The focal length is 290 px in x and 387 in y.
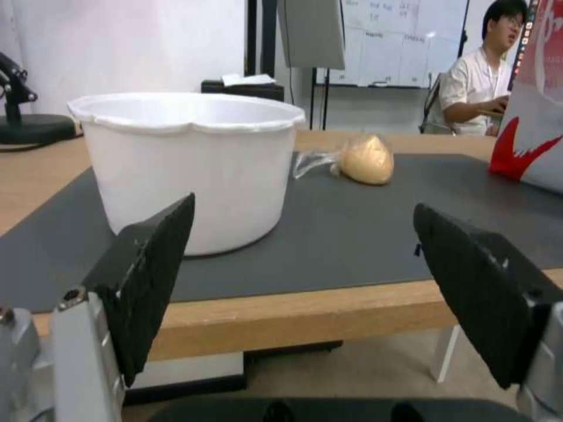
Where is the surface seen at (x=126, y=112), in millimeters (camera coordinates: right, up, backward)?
(-184, 87, -337)

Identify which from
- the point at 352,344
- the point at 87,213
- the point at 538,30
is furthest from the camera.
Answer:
the point at 352,344

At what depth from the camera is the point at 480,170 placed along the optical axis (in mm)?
576

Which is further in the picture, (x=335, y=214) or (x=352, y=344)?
(x=352, y=344)

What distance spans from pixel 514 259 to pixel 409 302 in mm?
166

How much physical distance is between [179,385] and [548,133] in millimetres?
1156

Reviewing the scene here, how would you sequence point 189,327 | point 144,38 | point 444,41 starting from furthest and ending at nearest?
1. point 444,41
2. point 144,38
3. point 189,327

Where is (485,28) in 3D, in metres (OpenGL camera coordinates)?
(1.429, 0.946, -1.952)

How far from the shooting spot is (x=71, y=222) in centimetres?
30.0

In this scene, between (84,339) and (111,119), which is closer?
(84,339)

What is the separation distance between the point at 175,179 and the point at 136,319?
151 millimetres

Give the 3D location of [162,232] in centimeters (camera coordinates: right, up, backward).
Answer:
(-4.2, -0.6, -10.0)

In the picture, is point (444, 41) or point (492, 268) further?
point (444, 41)

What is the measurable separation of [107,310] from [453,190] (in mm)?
509

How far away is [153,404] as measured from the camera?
1.03 m

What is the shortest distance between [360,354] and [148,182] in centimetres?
124.3

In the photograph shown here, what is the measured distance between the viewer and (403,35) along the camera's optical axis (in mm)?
2855

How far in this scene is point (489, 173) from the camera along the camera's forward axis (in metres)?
0.56

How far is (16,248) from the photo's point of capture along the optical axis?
256mm

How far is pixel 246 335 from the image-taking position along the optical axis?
0.22 m

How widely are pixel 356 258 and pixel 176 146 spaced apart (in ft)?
0.59

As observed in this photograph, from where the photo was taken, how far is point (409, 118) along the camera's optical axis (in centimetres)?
328.8

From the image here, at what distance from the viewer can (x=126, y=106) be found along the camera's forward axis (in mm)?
337
